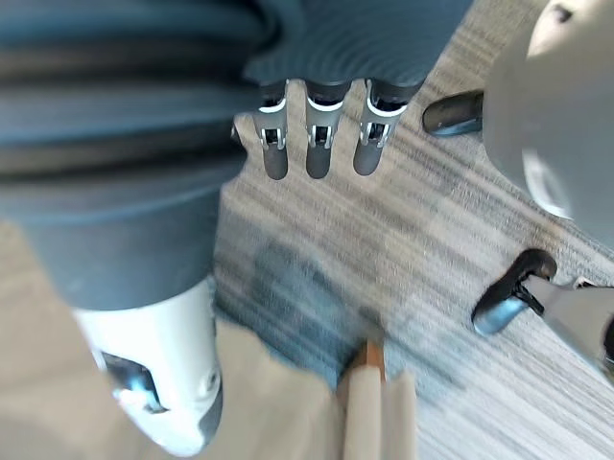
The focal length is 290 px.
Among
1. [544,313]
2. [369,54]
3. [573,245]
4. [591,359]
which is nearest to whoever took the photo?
[369,54]

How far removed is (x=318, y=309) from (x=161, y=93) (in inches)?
24.29

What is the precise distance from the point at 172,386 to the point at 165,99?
72 millimetres

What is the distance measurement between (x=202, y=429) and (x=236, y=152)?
8.8 centimetres

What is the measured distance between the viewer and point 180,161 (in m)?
0.06

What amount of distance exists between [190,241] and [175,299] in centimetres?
1.5

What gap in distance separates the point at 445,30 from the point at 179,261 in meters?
0.08

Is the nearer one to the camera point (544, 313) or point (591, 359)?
point (591, 359)

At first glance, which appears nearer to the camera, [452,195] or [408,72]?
[408,72]

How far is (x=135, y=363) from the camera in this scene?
7.3 centimetres

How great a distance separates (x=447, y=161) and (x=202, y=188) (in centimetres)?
58.7

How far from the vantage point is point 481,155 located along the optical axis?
533mm

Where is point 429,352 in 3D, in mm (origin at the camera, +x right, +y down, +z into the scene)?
(276, 236, 612)

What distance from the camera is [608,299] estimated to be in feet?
1.12

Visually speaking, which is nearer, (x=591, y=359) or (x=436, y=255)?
(x=591, y=359)

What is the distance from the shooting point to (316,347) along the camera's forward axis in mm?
651

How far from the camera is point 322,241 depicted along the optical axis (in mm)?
613

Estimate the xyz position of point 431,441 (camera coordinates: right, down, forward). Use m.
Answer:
(0.293, 0.444, 0.638)

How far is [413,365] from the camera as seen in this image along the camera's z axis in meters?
0.62

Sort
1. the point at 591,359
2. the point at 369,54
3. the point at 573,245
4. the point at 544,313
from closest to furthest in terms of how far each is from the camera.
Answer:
the point at 369,54 → the point at 591,359 → the point at 544,313 → the point at 573,245

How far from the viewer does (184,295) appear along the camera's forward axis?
71mm

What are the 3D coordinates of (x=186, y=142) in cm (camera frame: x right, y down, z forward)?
(-2.2, -1.9, 5.6)

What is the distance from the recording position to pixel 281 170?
0.579ft
